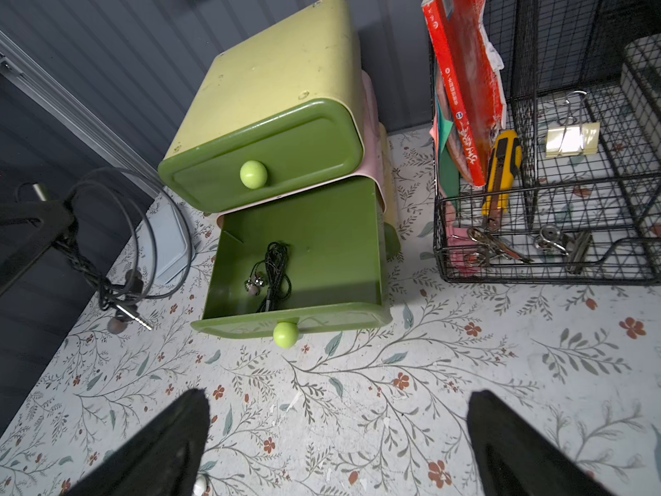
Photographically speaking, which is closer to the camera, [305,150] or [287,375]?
[305,150]

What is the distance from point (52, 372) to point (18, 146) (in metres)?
0.429

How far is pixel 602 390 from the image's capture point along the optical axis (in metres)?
0.230

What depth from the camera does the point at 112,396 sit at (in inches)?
18.24

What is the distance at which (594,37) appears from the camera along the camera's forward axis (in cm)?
35.2

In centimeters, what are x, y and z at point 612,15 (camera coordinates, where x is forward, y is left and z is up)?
(33.1, -35.2, 27.0)

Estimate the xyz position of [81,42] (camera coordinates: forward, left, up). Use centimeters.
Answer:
(53.2, 46.1, 35.5)

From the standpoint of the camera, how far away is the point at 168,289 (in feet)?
1.807

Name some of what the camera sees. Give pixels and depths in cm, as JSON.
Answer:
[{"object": "bench", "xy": [472, 345], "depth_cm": 28.7}]

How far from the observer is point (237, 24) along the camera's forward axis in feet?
1.446

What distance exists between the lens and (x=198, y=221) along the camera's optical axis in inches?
25.17

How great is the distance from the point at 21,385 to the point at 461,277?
830 millimetres

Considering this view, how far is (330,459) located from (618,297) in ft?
1.040

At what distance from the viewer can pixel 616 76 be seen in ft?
1.215

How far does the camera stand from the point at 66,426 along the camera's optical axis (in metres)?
0.472

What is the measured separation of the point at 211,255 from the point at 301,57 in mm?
400

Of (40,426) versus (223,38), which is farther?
(40,426)
